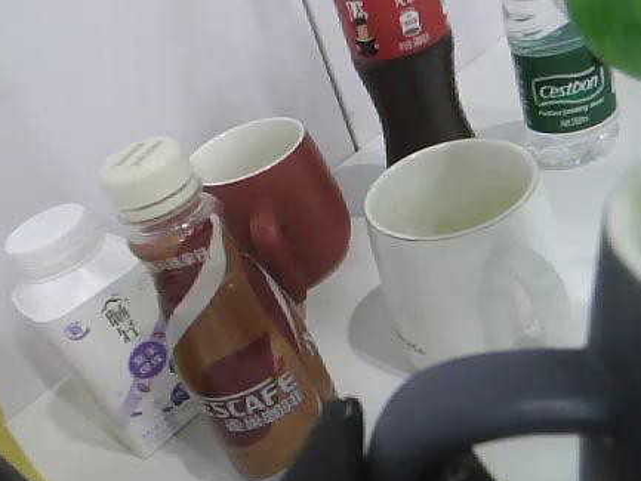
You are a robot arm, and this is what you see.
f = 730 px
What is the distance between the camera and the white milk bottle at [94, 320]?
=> 34 cm
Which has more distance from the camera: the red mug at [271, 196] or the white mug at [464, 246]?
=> the red mug
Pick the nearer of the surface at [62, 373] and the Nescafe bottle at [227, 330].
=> the Nescafe bottle at [227, 330]
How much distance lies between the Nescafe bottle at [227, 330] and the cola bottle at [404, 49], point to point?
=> 21 cm
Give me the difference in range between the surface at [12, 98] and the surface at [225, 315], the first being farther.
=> 13 cm
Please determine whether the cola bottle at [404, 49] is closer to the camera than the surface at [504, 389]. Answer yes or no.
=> no
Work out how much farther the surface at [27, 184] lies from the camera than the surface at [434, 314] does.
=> 11 cm
